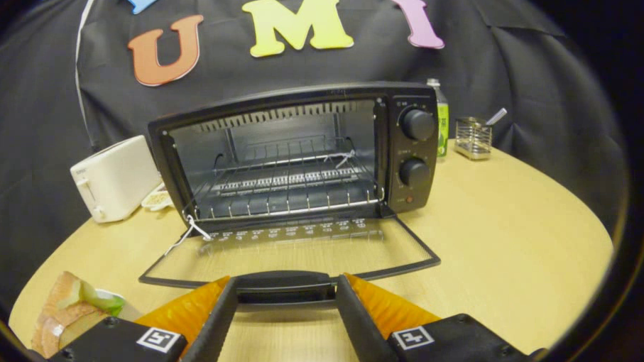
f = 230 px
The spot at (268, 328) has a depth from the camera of 15 centimeters.
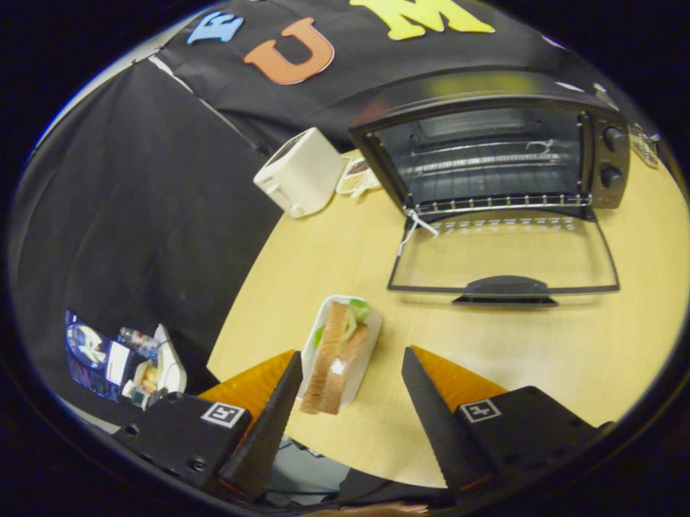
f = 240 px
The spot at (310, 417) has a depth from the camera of 23 centimeters.
